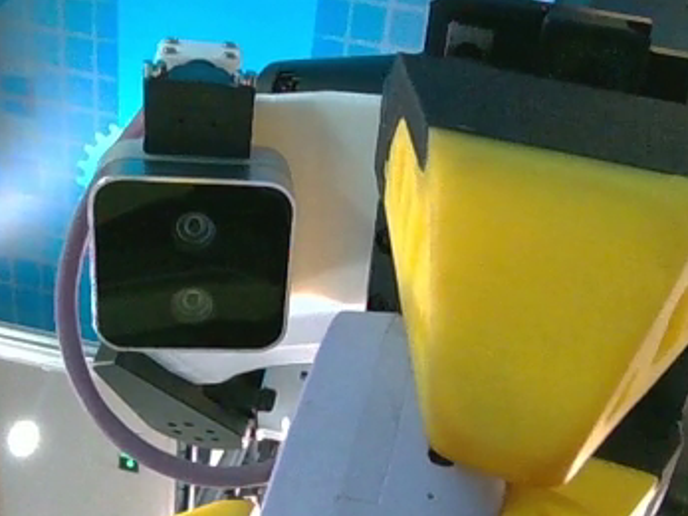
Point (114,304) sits 6.5 in from the camera.
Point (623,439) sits 6.2 in from the camera.
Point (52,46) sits 29.9 in from the camera.
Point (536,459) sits 3.2 in from the camera.
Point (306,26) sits 28.0 in from the camera.
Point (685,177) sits 2.6 in from the camera.
